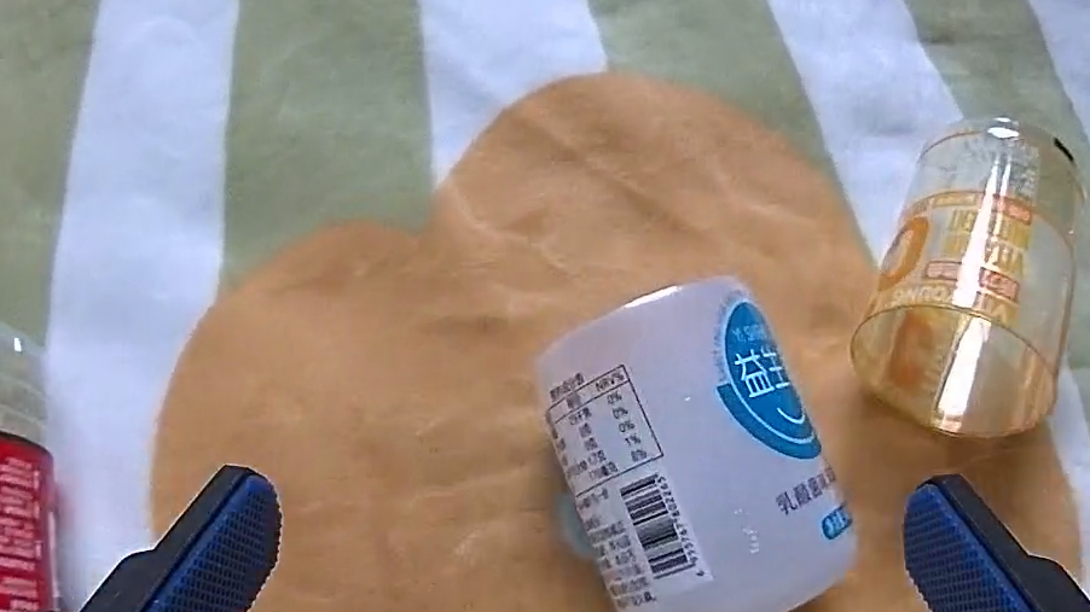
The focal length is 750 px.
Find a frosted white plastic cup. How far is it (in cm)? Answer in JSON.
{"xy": [699, 458], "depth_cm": 15.6}
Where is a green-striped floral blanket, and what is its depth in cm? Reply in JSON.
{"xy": [475, 35], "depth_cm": 26.3}
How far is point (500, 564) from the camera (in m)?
0.192
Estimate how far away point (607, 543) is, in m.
0.162
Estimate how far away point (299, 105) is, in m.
0.244
